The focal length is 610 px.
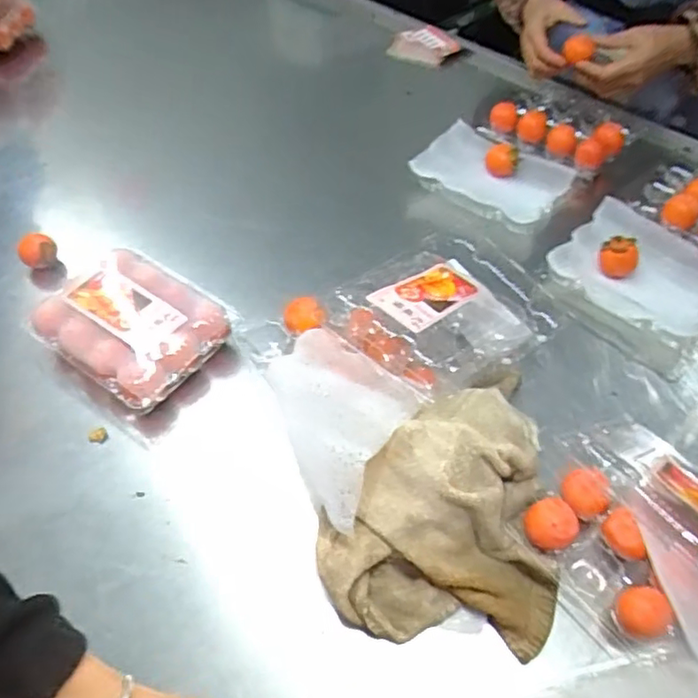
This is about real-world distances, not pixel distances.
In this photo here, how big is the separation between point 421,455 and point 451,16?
1570 millimetres

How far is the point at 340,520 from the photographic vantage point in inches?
19.71

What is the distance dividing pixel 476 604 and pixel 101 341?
0.43m

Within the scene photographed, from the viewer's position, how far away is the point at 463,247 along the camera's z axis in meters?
0.74

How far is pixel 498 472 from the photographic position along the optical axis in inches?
20.15

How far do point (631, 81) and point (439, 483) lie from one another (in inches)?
25.82

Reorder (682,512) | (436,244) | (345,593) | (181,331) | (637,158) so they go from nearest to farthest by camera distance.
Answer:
1. (682,512)
2. (345,593)
3. (181,331)
4. (436,244)
5. (637,158)

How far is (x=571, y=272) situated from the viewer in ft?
2.41

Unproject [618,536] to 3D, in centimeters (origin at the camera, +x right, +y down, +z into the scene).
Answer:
(21.6, 15.0, 49.1)

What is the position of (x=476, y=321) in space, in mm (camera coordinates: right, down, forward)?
(137, -29, 660)

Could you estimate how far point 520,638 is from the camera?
0.48 meters

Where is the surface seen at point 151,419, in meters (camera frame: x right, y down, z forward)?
(-0.202, 0.072, 0.626)

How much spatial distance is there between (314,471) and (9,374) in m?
0.38

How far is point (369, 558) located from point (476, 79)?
2.888 ft

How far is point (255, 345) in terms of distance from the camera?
0.68 meters

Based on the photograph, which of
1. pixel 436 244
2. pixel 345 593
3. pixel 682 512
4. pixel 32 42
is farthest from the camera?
pixel 32 42

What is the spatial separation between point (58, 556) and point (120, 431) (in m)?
0.13

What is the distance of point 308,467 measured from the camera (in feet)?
1.72

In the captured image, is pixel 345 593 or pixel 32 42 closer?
pixel 345 593

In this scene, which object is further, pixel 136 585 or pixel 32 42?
pixel 32 42

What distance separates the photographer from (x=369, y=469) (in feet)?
1.72

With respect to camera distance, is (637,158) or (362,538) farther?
(637,158)

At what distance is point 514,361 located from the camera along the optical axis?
643 mm
